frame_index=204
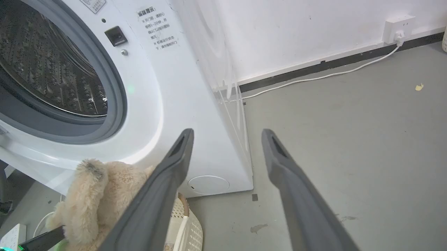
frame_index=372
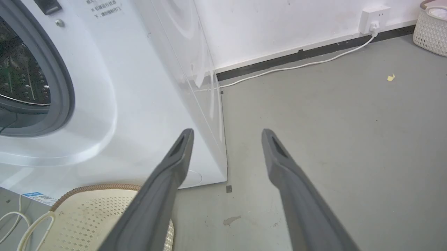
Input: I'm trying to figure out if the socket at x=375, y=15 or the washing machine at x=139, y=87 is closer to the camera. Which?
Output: the washing machine
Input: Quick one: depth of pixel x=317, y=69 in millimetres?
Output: 715 millimetres
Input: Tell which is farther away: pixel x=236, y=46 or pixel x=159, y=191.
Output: pixel x=236, y=46
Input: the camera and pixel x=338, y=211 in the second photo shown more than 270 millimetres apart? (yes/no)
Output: yes
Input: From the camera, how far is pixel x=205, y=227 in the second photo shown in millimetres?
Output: 427 millimetres
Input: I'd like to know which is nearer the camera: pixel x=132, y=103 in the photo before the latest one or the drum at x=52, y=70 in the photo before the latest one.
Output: pixel x=132, y=103 in the photo before the latest one
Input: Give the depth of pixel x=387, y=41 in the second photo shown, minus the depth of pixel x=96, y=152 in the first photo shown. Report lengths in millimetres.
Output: 311 millimetres
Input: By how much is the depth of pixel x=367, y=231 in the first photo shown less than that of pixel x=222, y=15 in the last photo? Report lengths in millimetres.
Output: 286 millimetres
